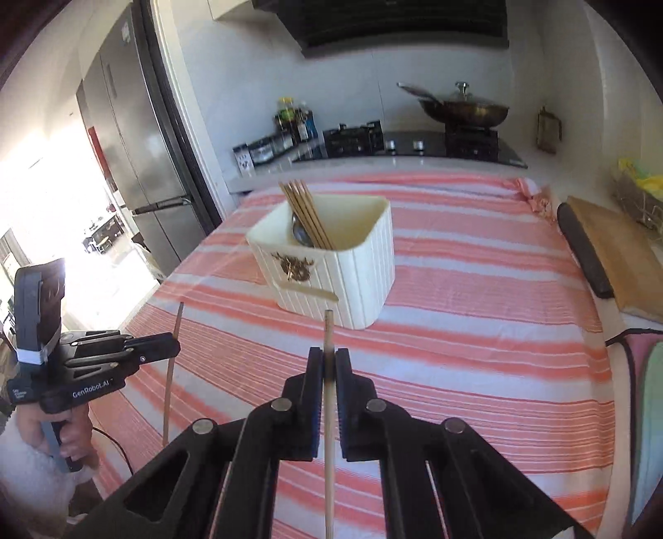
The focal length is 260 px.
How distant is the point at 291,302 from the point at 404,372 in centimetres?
17.4

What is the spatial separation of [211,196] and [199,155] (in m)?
0.166

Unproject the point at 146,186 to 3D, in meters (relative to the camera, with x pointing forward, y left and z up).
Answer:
(0.965, 0.905, 0.502)

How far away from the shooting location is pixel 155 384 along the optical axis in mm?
311

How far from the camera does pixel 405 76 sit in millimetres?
774

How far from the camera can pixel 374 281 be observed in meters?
0.287

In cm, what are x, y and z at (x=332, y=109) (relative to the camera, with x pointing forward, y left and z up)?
(101.4, -2.6, 85.6)

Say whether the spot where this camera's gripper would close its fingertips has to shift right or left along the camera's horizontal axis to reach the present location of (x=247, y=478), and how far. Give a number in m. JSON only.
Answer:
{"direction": "left", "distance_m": 0.020}

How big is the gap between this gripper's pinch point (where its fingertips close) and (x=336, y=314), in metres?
0.184

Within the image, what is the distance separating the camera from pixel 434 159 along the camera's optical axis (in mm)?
589

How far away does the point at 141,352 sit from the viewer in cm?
16.6

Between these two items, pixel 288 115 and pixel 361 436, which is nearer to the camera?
pixel 361 436

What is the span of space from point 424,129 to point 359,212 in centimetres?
92.8

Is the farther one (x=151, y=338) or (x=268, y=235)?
(x=268, y=235)

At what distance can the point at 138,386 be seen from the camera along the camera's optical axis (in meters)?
0.311

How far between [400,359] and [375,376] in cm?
3.5

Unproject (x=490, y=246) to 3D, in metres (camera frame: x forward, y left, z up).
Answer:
(0.373, -0.284, 0.070)

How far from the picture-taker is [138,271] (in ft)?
9.859

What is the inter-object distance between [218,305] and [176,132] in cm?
69.7

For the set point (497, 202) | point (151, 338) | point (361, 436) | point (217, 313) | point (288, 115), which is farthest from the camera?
point (288, 115)

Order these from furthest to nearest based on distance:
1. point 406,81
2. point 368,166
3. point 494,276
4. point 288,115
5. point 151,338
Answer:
point 288,115
point 406,81
point 368,166
point 494,276
point 151,338

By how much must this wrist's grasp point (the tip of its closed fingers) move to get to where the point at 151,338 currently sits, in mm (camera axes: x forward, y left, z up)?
(50, 153, -9)

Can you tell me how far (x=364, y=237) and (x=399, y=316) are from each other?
119 millimetres

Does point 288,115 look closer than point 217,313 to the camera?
No

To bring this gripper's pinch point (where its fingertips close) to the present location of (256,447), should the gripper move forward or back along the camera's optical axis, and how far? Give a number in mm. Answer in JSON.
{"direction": "back", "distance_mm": 74}

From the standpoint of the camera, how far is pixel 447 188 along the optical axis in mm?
529

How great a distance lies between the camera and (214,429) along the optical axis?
2.40 inches
